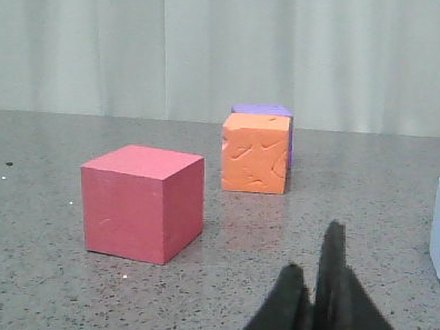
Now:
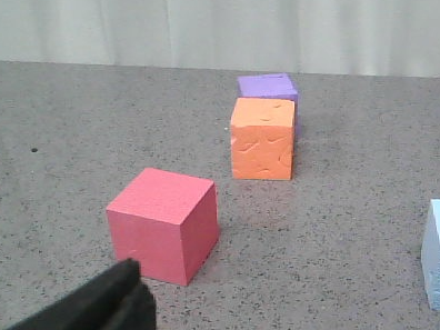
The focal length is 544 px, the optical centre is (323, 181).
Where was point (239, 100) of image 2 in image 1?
[233, 115]
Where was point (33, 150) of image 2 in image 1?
[9, 164]
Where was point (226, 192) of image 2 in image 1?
[213, 199]
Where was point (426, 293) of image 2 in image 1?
[438, 278]
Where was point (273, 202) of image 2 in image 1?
[265, 208]
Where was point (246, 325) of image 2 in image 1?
[231, 297]
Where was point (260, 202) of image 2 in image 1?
[250, 208]
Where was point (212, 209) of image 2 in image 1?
[199, 190]
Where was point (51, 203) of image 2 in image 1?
[19, 200]
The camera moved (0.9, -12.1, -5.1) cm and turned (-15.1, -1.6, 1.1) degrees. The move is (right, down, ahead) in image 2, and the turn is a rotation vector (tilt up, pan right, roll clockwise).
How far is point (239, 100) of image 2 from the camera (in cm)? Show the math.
In image 1: (233, 115)
Lens distortion: small
Without the rotation = (233, 115) rotated by (15.1, 1.6, -1.1) degrees = (240, -37)
Shift in y = -37 - 100 = -137 px
Pixels from centre = -37 - 181 = -218 px
Depth = (focal length * move down - pixels from centre * move ahead) / shift = (544 * (-12.1) - (-218) * (-5.1)) / (-137) = (-6582.4 - 1111.8) / (-137) = -7694.2 / (-137) = 56.2 cm
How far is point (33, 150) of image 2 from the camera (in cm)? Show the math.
In image 1: (9, 164)
Lens distortion: small
Without the rotation = (9, 164) rotated by (15.1, 1.6, -1.1) degrees = (15, 24)
Shift in y = 24 - 150 = -126 px
Pixels from centre = 24 - 181 = -157 px
Depth = (focal length * move down - pixels from centre * move ahead) / shift = (544 * (-12.1) - (-157) * (-5.1)) / (-126) = (-6582.4 - 800.7) / (-126) = -7383.1 / (-126) = 58.6 cm
